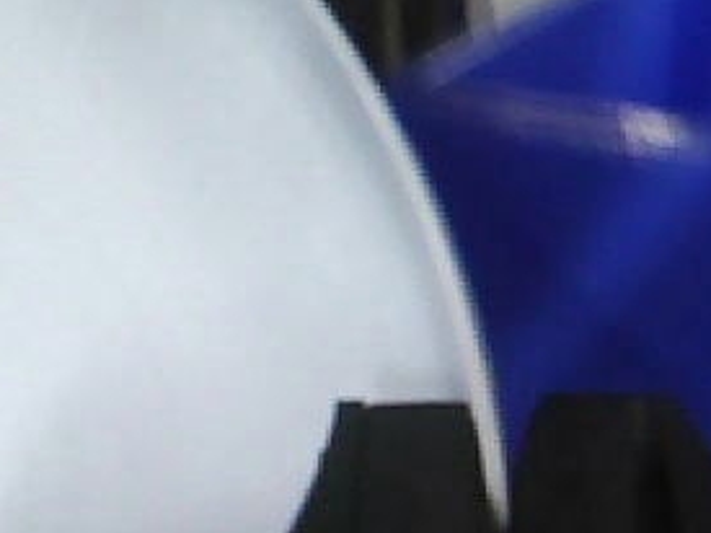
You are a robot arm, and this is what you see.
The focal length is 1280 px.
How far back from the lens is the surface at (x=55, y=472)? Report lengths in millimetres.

164 mm

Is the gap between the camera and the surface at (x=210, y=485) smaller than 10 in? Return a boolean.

true

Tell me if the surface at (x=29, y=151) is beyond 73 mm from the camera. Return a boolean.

true

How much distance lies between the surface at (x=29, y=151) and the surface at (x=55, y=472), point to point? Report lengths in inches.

1.5 in

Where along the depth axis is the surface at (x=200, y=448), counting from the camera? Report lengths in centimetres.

15.3 cm

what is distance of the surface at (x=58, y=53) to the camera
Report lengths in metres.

0.149 m

